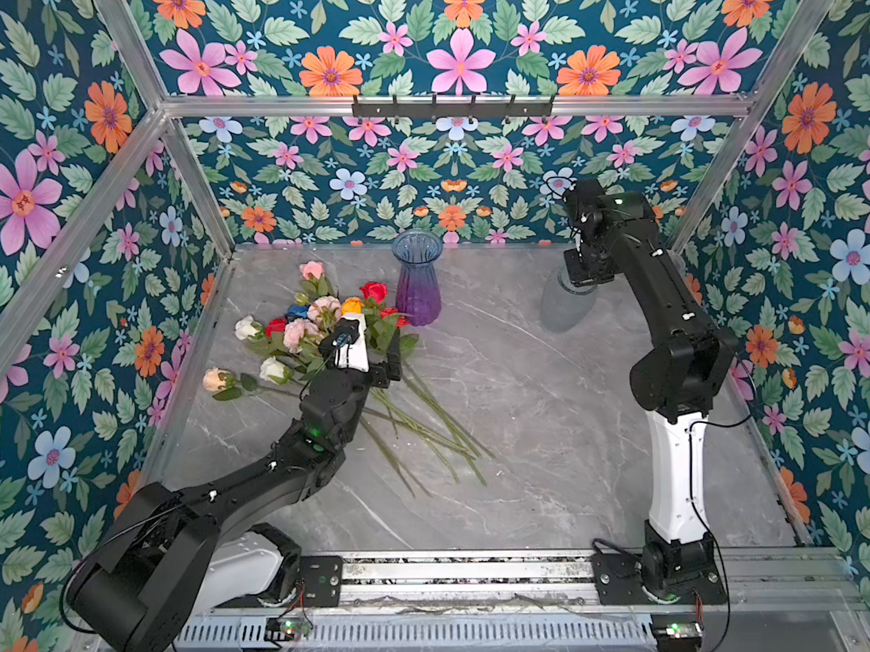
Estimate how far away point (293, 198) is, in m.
1.143
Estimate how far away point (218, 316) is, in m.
1.109
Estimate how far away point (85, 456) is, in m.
0.780
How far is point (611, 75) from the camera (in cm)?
90.9
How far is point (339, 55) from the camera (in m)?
0.876
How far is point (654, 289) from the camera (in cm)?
60.9
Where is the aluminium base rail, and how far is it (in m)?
(455, 602), 0.737 m
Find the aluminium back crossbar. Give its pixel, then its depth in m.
(458, 108), 0.932 m
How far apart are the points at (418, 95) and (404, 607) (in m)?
0.911
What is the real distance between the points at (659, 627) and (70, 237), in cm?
107.0
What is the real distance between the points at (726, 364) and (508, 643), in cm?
51.6
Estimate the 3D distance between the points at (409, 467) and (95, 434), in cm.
54.7
